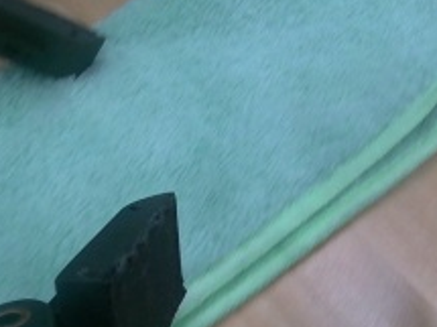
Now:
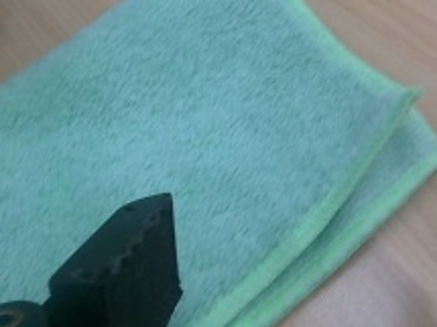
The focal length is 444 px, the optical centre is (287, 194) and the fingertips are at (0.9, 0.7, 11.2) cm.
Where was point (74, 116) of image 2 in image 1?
[198, 25]
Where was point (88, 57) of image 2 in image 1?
out of view
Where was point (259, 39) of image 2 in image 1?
out of view
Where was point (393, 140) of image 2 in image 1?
out of view
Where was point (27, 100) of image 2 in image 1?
[157, 10]
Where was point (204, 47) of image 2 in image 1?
out of view
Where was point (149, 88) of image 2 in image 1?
[264, 4]
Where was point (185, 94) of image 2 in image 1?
[297, 10]
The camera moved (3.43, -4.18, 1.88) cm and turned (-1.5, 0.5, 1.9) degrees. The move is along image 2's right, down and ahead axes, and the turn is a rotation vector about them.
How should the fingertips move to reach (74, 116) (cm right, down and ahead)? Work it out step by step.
Match in image 1: (198, 25)
Lens distortion: small
Corrected for the turn = (198, 25) rotated by (1.5, -0.5, -1.9) degrees = (187, 14)
Parallax in x = 187 - 74 = 113 px
Pixels from centre = 187 - 287 = -100 px
Depth = (focal length · move right - pixels from centre · move ahead) / parallax = (444 · 3.43 - (-100) · 1.88) / 113 = (1522.92 - (-188)) / 113 = 1710.92 / 113 = 15.1 cm
Right of the camera = (x - centre x) · depth / focal length = (74 - 287) · 15.1 / 444 = -7.2 cm
Down from the camera = (y - centre y) · depth / focal length = (116 - 194) · 15.1 / 444 = -2.7 cm
From the fingertips = (right, down, depth) - fingertips = (-7.2, -2.7, 15.1) - (0.9, 0.7, 11.2) = (-8.1, -3.4, 3.9) cm
Would closing now pinch that exact spot? no
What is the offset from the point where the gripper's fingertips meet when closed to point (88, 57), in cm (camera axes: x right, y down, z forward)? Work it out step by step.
Match in image 1: out of view, so can't triangulate
Estimated depth ≈ 15.3 cm
Right of the camera = (x - centre x) · depth / focal length = (88 - 287) · 15.3 / 444 = -6.9 cm
Down from the camera = (y - centre y) · depth / focal length = (57 - 194) · 15.3 / 444 = -4.7 cm
From the fingertips = (right, down, depth) - fingertips = (-6.9, -4.7, 15.3) - (0.9, 0.7, 11.2) = (-7.8, -5.4, 4.1) cm
Would closing now pinch that exact spot? no
